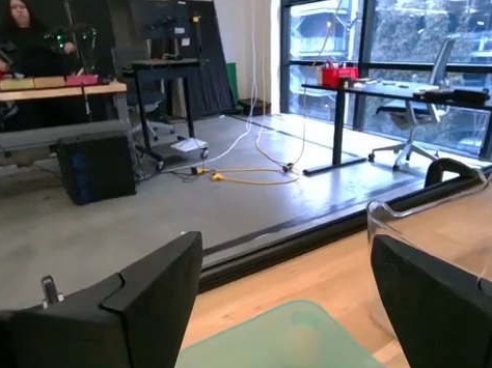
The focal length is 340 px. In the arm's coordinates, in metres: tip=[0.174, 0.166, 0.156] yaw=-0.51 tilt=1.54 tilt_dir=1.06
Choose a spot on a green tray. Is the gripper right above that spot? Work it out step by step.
Green tray: pixel (291, 340)
Where the gripper would land: below the image
Offset right in the image ≈ 0.017 m
Offset up in the image ≈ 0.075 m
Image right, in the arm's axes = (cos(yaw), sin(yaw)) = (cos(-0.51), sin(-0.51)) = (0.873, -0.488)
Image up, in the arm's axes = (-sin(yaw), cos(yaw)) = (0.488, 0.873)
Move = offset right * image right + offset up * image up = 0.017 * (0.873, -0.488) + 0.075 * (0.488, 0.873) = (0.051, 0.057) m
Target = tip + move = (0.174, 0.166) + (0.051, 0.057) = (0.225, 0.223) m
Length of the move = sqrt(0.051^2 + 0.057^2) = 0.076 m
Lined up (within 0.02 m)? 0.076 >= 0.02, so no
